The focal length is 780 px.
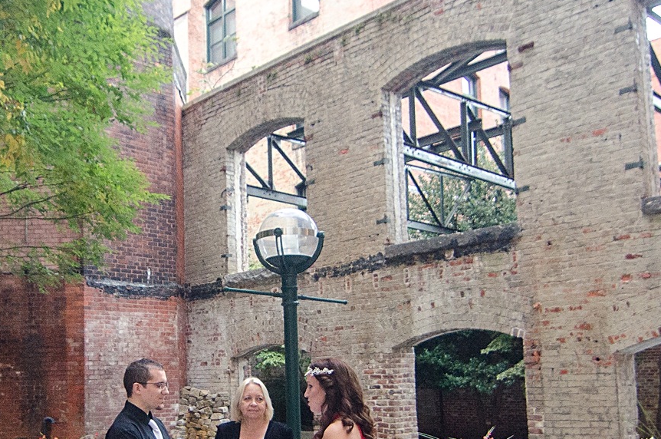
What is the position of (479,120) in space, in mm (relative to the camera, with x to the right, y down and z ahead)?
(2535, -1662, 14207)

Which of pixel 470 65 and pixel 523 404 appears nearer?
pixel 470 65

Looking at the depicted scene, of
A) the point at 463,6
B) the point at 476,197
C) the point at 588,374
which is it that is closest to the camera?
the point at 588,374

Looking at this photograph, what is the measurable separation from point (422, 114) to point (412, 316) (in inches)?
463

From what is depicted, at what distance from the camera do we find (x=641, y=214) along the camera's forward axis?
875 cm

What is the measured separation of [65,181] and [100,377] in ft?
12.7

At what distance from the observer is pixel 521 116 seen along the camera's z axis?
32.5 ft

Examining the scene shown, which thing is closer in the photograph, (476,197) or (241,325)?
(241,325)

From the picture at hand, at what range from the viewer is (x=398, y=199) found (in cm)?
1120

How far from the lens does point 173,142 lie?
46.2 feet

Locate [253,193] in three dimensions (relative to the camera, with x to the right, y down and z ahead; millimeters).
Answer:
(-1480, -466, 14601)

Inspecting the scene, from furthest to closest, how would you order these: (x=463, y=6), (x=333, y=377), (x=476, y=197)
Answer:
(x=476, y=197) → (x=463, y=6) → (x=333, y=377)

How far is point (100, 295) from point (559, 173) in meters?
7.03

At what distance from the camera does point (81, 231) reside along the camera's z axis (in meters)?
10.3

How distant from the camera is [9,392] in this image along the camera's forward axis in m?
11.4

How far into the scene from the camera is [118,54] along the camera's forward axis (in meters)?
8.90

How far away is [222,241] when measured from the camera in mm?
13088

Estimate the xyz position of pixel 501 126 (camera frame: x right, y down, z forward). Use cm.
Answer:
(312, -168, 1529)

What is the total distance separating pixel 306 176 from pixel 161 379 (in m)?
8.57

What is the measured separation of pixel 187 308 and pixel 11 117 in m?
5.80

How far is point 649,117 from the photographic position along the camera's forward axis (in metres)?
9.16

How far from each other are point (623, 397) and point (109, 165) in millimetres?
6600

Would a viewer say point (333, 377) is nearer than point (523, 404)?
Yes
